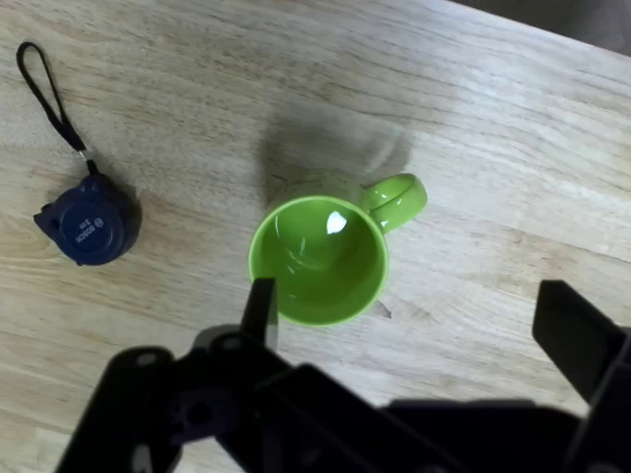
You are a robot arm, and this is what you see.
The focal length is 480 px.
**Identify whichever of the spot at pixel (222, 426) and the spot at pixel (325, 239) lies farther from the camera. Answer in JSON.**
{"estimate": "spot at pixel (325, 239)"}

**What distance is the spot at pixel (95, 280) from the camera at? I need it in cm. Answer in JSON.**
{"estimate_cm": 40.7}

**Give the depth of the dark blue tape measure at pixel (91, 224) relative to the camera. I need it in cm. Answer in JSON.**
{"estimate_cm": 35.7}

